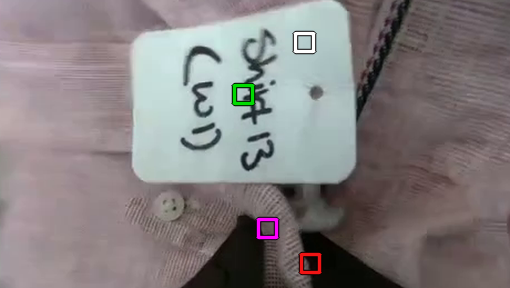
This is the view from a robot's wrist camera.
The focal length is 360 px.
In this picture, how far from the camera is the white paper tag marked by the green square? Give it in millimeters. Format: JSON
{"estimate_mm": 87}

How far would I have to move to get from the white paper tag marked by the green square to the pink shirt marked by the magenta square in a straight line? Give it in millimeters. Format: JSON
{"estimate_mm": 33}

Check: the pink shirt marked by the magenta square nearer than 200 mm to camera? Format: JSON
{"estimate": true}

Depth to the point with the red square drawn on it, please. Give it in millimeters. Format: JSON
{"estimate_mm": 72}

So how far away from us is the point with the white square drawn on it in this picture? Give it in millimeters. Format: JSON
{"estimate_mm": 87}

